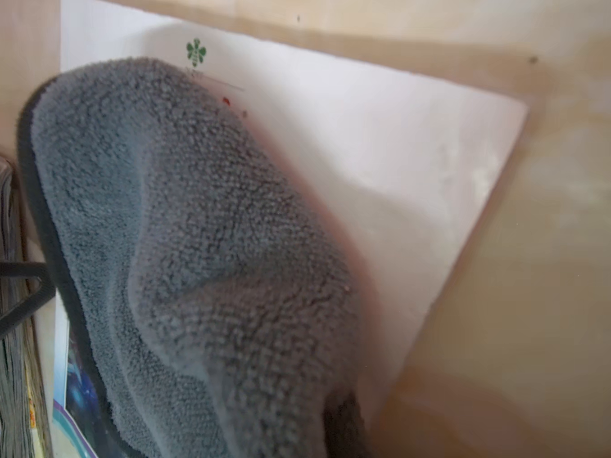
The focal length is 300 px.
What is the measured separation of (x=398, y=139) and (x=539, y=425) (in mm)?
71

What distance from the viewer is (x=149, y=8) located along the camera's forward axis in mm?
113

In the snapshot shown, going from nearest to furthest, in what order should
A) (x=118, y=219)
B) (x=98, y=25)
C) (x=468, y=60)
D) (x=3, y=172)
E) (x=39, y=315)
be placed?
(x=468, y=60), (x=118, y=219), (x=98, y=25), (x=3, y=172), (x=39, y=315)

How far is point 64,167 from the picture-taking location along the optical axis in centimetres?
9.3

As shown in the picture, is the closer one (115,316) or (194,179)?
(194,179)

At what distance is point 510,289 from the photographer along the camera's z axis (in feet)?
0.24

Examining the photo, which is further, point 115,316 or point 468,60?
point 115,316

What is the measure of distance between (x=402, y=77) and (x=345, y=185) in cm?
2.7

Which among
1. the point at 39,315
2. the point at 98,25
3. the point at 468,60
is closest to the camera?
the point at 468,60

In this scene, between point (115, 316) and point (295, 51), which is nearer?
point (295, 51)

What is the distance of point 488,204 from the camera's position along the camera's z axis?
0.07 metres

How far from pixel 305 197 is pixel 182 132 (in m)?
0.04

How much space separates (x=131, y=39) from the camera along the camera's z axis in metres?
0.12

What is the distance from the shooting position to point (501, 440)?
0.256ft

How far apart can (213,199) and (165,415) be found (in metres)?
0.07

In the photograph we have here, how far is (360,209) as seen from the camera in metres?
0.08

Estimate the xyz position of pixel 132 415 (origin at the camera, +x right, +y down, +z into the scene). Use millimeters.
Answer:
(-75, 75, 125)

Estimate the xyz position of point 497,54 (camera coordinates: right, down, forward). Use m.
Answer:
(0.040, -0.034, 0.067)

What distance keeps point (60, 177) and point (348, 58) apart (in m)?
0.10

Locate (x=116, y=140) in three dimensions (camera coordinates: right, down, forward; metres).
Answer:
(-0.057, -0.025, 0.088)

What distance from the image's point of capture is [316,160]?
0.09 metres

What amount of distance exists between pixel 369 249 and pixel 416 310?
0.063 feet

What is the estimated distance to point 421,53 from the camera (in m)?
0.07
